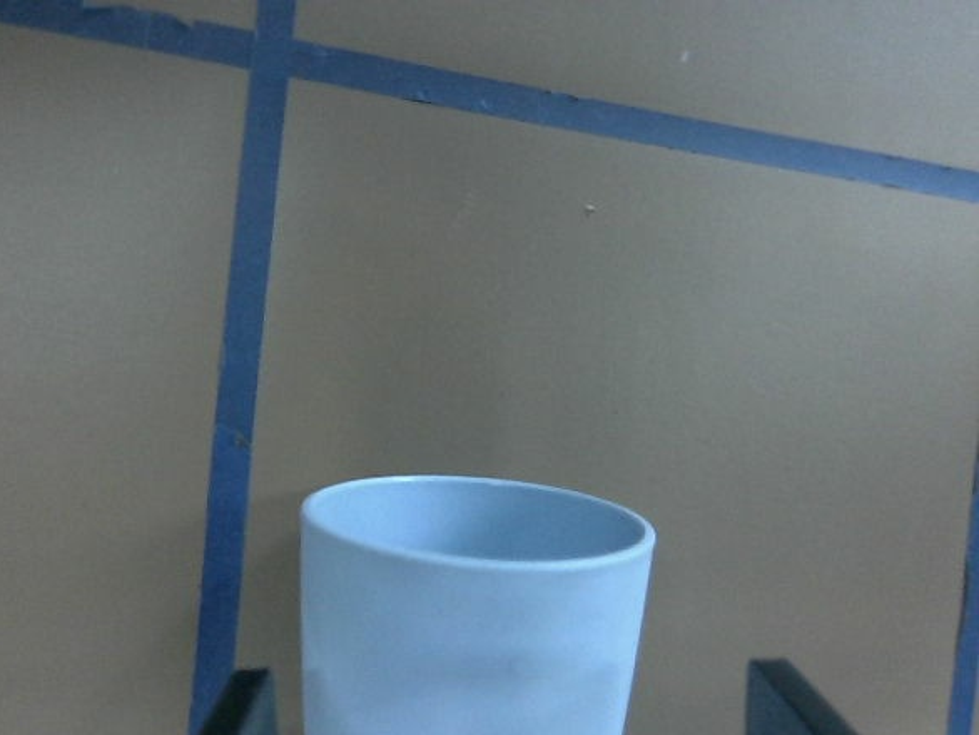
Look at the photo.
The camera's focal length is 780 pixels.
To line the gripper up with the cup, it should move 0.01 m left and 0.02 m up.
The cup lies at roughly 0.15 m from the camera.
